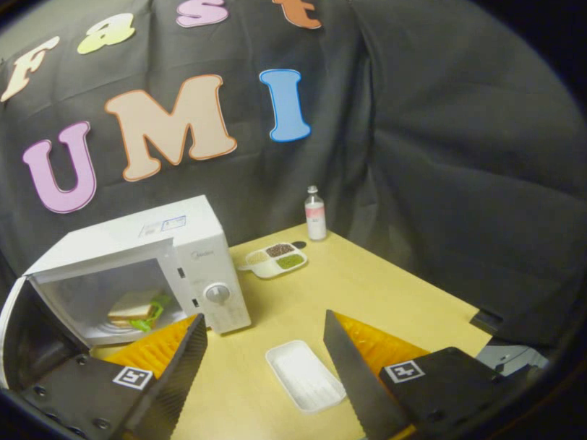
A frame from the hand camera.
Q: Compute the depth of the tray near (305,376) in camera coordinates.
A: 28 cm
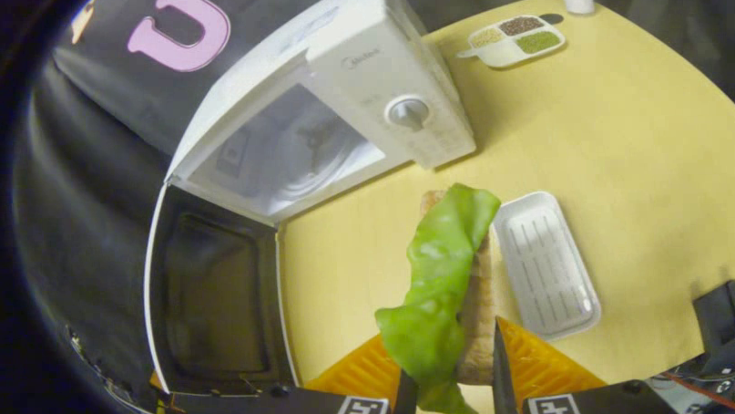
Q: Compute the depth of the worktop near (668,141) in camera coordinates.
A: 20 cm
